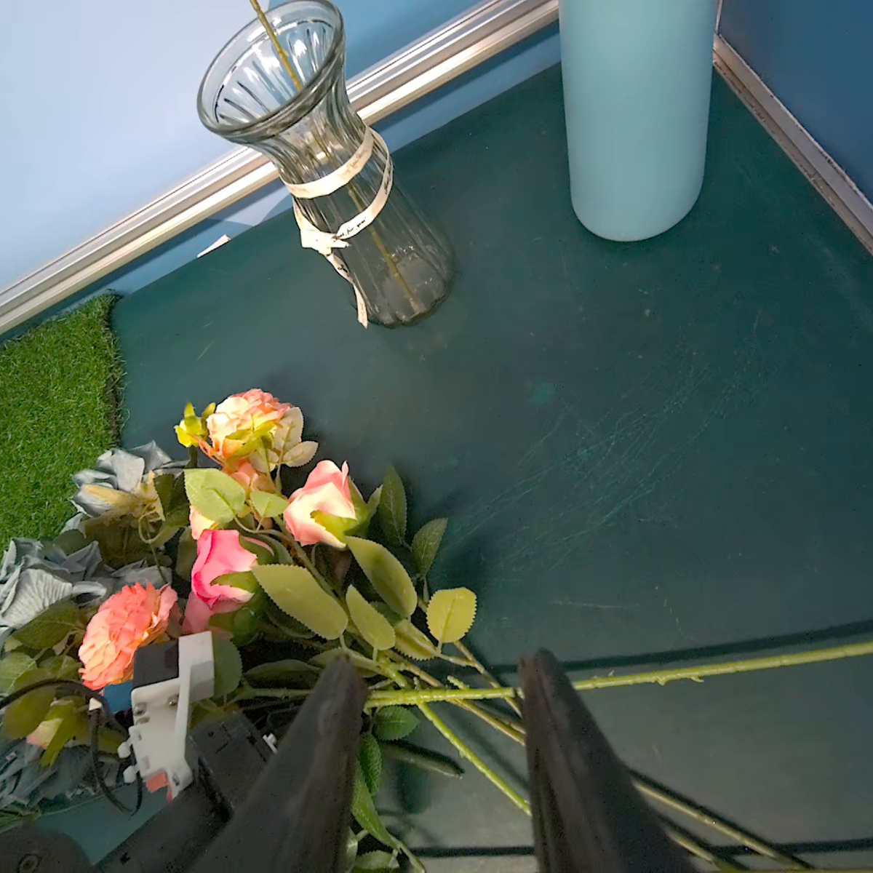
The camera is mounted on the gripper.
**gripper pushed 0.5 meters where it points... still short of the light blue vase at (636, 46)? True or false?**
false

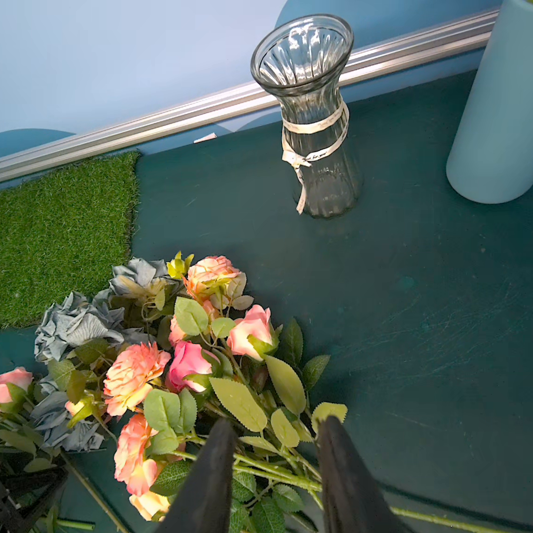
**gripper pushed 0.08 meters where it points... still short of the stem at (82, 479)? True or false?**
true

